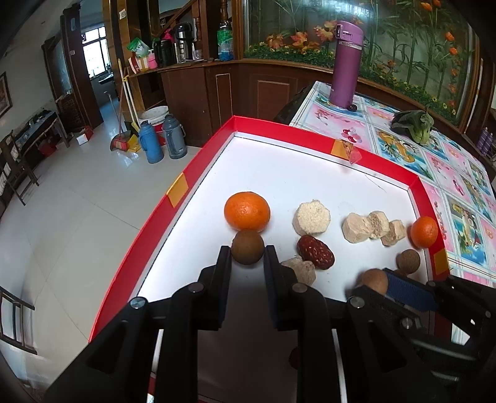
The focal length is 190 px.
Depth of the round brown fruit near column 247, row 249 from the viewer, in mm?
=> 110 mm
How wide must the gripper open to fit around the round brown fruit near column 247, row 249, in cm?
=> 2.0 cm
